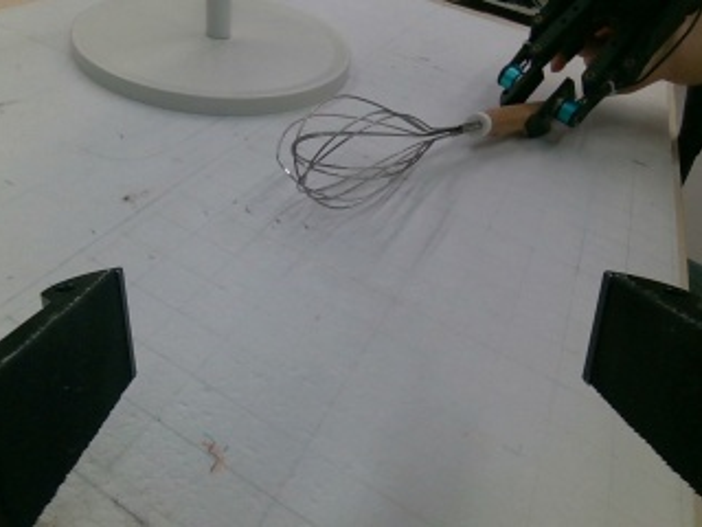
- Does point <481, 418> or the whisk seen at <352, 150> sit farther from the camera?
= whisk seen at <352, 150>
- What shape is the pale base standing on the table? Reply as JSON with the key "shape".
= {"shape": "round"}
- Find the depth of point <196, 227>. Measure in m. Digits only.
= 0.220
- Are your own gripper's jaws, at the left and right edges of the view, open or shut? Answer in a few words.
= wide open
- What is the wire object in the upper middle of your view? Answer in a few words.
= a whisk
